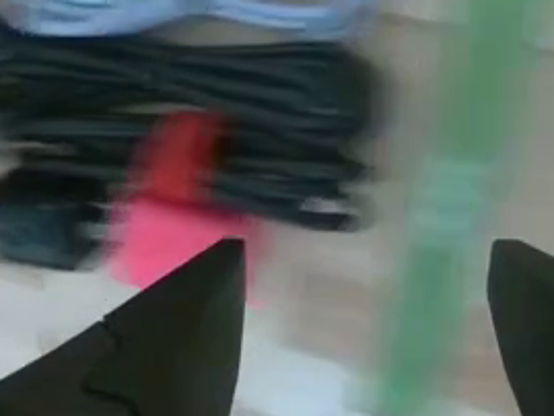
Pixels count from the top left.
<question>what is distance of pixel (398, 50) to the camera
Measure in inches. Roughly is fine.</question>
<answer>8</answer>
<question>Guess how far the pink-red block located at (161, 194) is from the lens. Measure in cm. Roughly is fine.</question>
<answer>21</answer>
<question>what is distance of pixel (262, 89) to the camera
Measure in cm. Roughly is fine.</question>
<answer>20</answer>
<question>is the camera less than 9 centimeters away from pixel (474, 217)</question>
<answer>no</answer>
